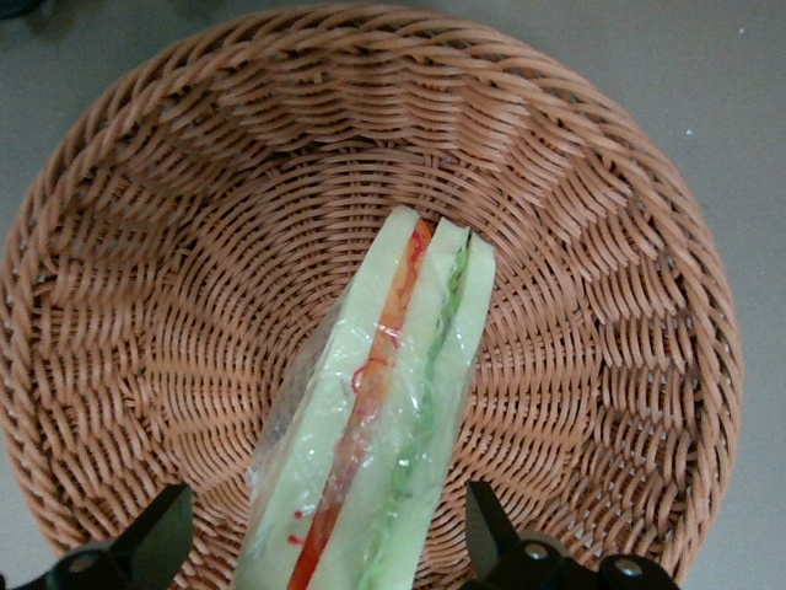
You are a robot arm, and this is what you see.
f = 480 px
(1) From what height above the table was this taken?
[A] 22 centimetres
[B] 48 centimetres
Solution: A
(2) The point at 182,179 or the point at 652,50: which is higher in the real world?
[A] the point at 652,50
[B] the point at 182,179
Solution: B
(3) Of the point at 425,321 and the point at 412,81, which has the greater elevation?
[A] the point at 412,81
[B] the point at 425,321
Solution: B
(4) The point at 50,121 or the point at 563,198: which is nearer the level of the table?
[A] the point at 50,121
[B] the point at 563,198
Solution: A
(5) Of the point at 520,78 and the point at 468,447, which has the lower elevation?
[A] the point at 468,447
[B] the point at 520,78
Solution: A
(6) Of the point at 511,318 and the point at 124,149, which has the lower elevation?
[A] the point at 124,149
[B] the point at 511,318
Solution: B
